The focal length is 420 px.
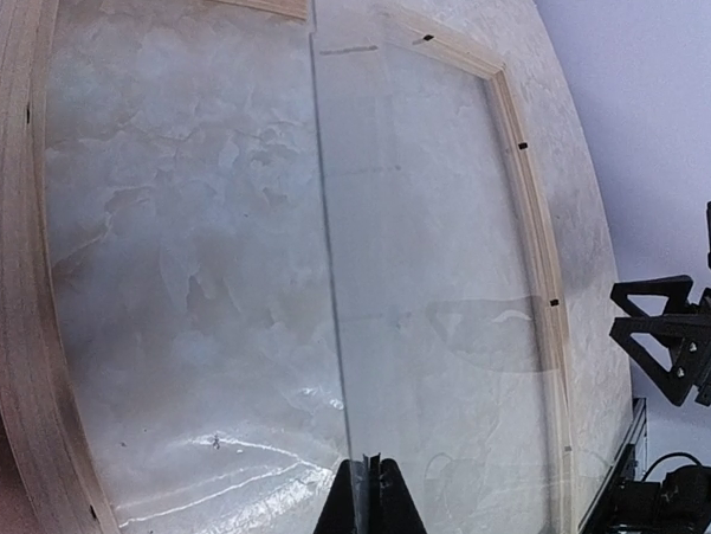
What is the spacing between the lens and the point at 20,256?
0.303ft

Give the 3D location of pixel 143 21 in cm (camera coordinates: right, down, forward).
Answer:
(-9.3, -10.7, 14.5)

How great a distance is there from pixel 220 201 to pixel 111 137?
5.2cm

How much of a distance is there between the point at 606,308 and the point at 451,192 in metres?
0.323

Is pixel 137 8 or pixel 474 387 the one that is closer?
pixel 137 8

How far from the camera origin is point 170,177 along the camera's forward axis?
14.9cm

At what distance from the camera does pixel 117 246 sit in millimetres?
133

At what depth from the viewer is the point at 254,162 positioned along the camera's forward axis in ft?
0.572

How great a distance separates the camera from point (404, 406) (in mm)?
212

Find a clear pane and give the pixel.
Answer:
(444, 339)

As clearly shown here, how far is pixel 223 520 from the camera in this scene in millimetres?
140

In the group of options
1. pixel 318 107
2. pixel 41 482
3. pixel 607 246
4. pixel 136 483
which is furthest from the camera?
pixel 607 246

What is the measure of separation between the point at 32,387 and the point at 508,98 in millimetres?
355

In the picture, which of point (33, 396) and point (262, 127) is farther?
point (262, 127)

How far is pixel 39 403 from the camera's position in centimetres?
9.0

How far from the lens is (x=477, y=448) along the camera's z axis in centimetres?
24.8

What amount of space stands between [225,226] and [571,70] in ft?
2.003

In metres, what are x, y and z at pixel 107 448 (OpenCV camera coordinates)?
(-0.087, 0.063, 0.119)
